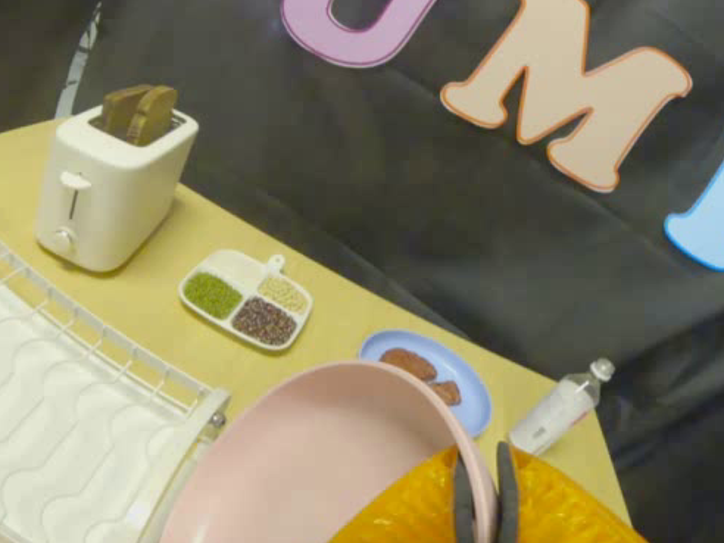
Depth comparison of point 393,181 and point 281,428: the farther is point 393,181.
Point 621,373 appears at a camera distance of 81 cm.
In this photo, of point 471,175 and point 240,378, the one closer to the camera is point 240,378.
In camera coordinates, point 130,217 has a depth of 50 cm.
The depth of point 156,233 is 67 cm.
